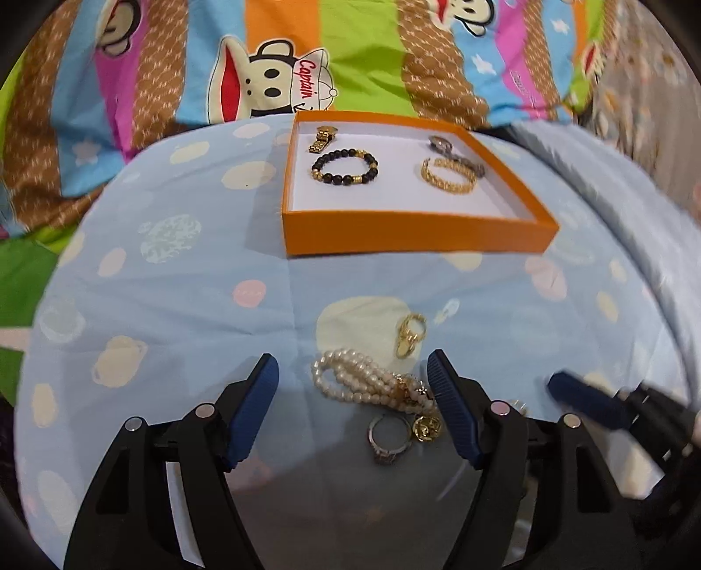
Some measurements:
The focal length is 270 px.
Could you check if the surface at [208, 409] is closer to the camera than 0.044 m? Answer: no
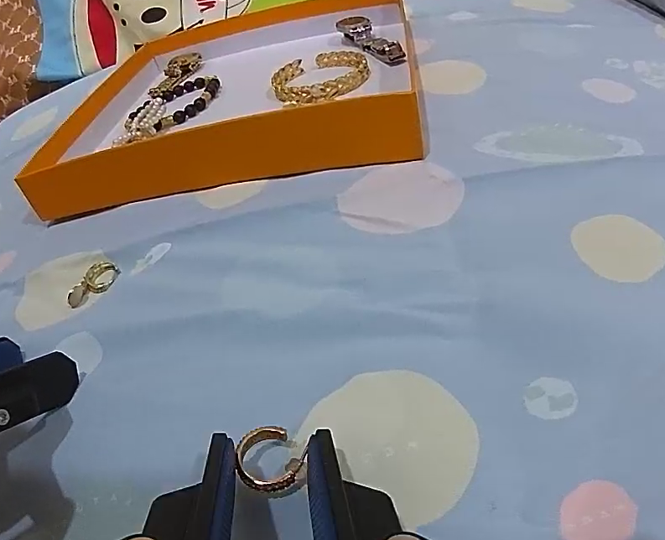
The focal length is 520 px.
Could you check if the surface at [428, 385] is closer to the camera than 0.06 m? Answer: no
